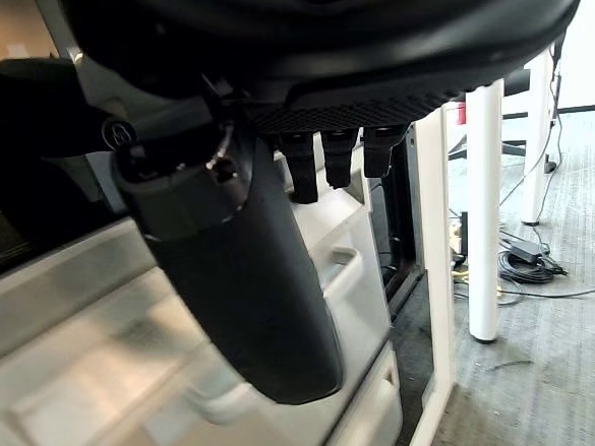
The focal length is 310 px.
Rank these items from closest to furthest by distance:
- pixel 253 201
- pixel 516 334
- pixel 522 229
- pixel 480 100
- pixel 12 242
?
1. pixel 253 201
2. pixel 12 242
3. pixel 480 100
4. pixel 516 334
5. pixel 522 229

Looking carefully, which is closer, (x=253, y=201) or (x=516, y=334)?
(x=253, y=201)

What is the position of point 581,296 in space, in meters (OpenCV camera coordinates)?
(0.858, 0.222, 0.931)

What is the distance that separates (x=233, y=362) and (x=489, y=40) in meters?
0.087

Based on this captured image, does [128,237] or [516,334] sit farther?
[516,334]

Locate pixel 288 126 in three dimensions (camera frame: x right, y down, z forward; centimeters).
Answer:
(-0.2, -2.2, 7.1)

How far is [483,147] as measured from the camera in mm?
607

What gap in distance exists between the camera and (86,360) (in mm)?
158

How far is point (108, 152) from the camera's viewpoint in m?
0.152

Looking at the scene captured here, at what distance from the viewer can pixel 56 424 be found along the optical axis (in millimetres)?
145

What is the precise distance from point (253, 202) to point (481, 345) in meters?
1.013

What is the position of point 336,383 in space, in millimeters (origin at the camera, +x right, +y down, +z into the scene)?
(12, 50, 95)

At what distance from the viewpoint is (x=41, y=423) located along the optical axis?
0.141 meters

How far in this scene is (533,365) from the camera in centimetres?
76.8

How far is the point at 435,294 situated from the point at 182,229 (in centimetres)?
57.3

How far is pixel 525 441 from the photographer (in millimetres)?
625

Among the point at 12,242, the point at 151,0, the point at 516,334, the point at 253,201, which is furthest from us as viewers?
the point at 516,334

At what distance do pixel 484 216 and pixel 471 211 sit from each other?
2.7cm

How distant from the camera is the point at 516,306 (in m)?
0.952

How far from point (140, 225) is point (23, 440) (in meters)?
0.158

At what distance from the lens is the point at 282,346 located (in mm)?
81

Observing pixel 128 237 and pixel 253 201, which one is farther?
pixel 128 237

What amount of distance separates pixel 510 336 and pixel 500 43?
105.6 cm
